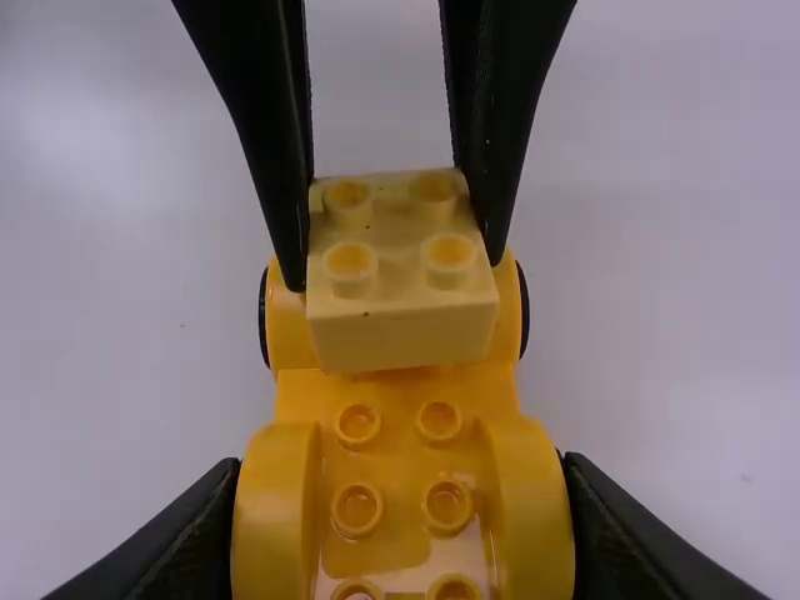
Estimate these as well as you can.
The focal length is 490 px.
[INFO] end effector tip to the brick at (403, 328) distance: 33 millimeters
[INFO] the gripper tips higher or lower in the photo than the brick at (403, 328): lower
